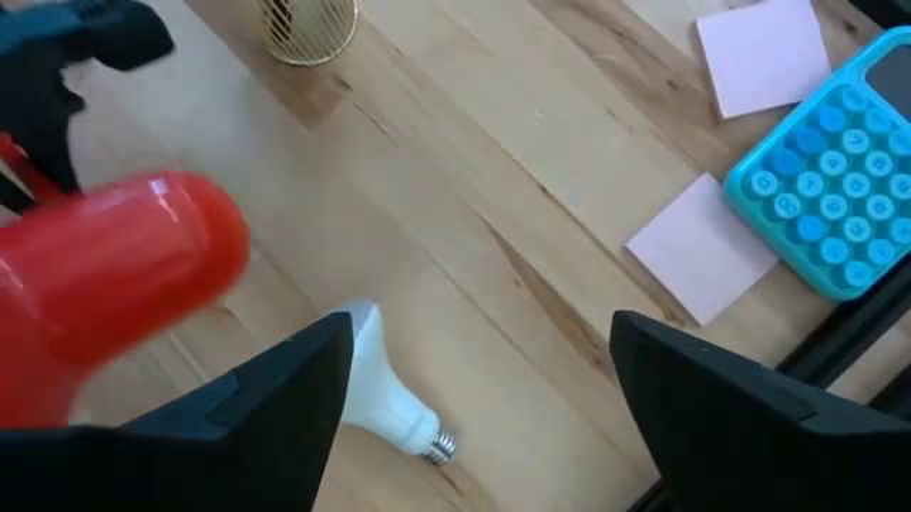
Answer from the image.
The distance from the camera to the bulb at <385, 407> comes out to 281 mm.
To fit around the pink note at <698, 248>, the fingers should spread 75 mm.
The pink note at <698, 248> has a depth from the camera of 314 mm.
